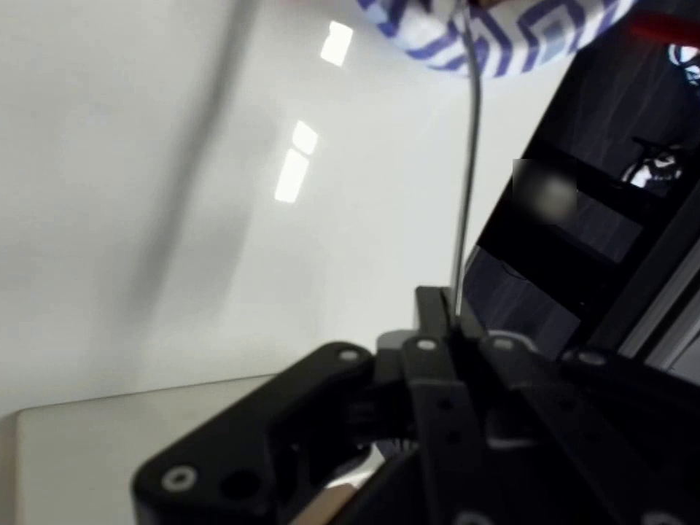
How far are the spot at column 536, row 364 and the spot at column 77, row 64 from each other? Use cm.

about 14.1 cm

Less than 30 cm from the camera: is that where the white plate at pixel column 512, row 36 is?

yes

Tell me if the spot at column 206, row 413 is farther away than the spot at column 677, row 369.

no

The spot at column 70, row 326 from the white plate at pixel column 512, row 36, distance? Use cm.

about 17.9 cm

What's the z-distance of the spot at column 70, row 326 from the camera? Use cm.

about 18.4 cm

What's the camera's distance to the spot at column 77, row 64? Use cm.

about 14.4 cm

